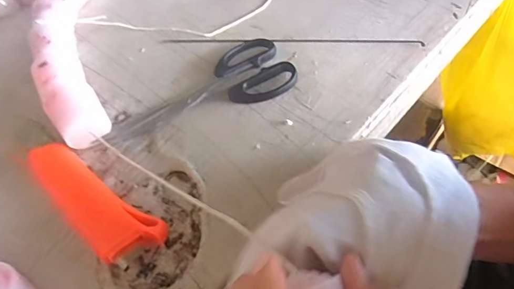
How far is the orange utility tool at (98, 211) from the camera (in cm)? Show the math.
Edge pixels: (35, 148), (162, 245)
True size across the view ~ 11.2 cm
Size in the image = sqrt((162 - 35)**2 + (245 - 148)**2) = 160 px
Focal length ~ 400 px
Distance from the camera = focal length * true size / size in the image = 400 * 11.2 / 160 = 28.0 cm
